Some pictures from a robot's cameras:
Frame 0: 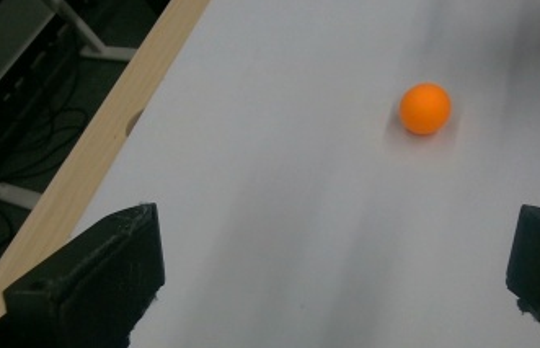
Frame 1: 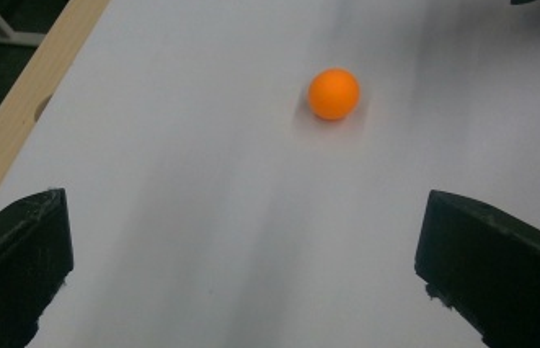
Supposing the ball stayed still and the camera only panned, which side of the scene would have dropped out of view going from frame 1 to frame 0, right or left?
Right.
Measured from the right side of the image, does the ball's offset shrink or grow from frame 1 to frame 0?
Shrink.
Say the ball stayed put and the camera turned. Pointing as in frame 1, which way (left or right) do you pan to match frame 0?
Left.
